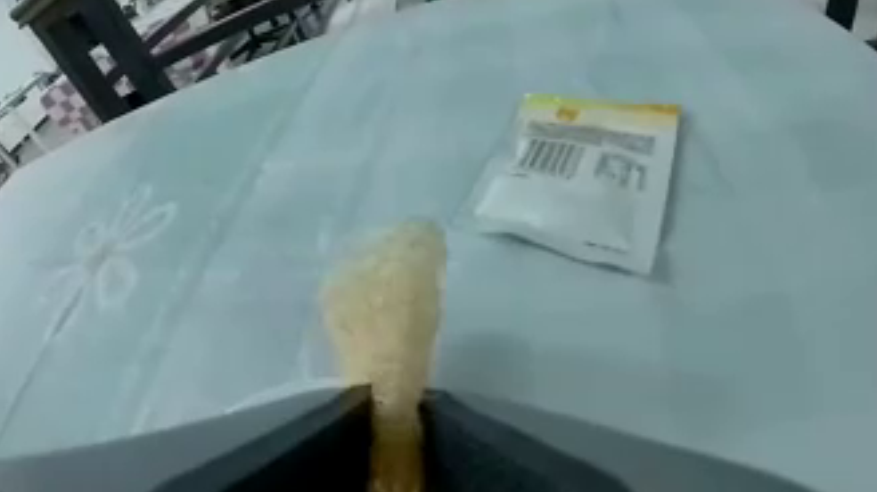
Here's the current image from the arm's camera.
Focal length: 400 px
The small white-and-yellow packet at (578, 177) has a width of 8.7 cm.
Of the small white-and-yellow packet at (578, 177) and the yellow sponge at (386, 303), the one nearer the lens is the yellow sponge.
